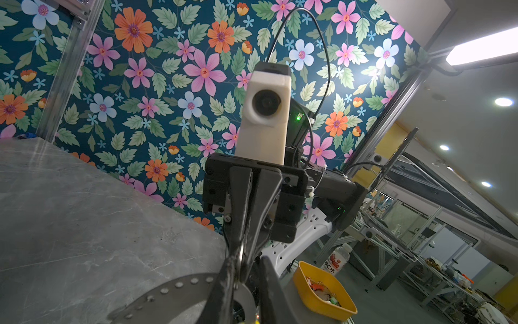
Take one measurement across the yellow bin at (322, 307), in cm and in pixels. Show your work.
Actual span ≈ 26.0 cm
Edges: (293, 278), (357, 309)
Span in the image = sqrt((357 - 293)^2 + (309 - 278)^2) = 71 px
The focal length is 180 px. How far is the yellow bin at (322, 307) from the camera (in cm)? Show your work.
Depth = focal length * actual span / span in the image = 180 * 26.0 / 71 = 65.9 cm
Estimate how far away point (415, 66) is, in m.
0.656
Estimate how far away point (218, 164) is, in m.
0.175
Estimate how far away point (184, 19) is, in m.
0.585
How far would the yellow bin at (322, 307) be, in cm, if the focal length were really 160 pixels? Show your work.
Depth = focal length * actual span / span in the image = 160 * 26.0 / 71 = 58.6 cm
